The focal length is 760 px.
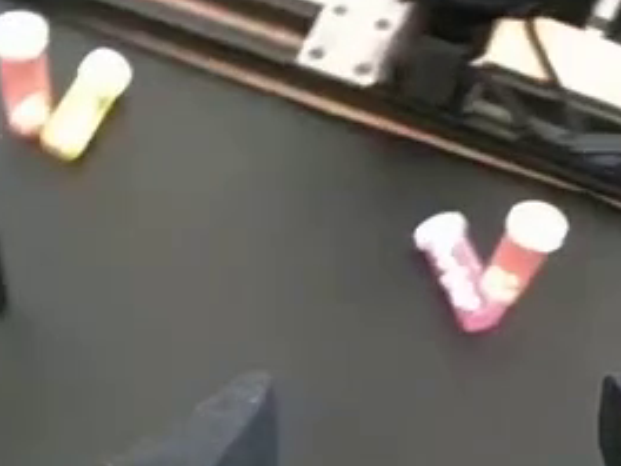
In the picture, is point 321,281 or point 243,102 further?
point 243,102

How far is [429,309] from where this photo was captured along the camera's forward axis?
1.339ft

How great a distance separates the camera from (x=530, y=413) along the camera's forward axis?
1.231ft

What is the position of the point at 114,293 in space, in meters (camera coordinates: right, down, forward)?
(-0.097, 0.031, 0.386)

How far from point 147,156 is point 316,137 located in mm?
103

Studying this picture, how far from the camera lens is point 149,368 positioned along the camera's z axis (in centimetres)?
36.2

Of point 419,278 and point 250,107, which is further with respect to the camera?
point 250,107

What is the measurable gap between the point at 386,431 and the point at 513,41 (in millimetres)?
301

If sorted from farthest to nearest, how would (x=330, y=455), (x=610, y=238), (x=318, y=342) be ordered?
(x=610, y=238), (x=318, y=342), (x=330, y=455)

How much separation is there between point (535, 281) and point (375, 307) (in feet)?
0.325

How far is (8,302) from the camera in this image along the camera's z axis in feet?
1.226

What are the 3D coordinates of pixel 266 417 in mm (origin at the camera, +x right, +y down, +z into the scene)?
(-5, 24, 96)

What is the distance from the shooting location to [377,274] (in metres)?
0.419

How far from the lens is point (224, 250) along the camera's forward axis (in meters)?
0.413

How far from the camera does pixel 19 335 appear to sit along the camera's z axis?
0.364 metres

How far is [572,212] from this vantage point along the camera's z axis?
47.0cm

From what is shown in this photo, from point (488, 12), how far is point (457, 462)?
253 millimetres

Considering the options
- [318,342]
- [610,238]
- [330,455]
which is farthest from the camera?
[610,238]

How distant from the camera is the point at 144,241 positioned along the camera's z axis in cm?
41.0

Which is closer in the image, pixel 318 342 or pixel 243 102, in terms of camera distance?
pixel 318 342

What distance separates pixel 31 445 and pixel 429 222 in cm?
23.1

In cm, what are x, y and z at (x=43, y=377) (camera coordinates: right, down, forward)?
(-12.1, 6.6, 35.2)

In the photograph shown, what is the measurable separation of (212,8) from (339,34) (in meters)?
0.093
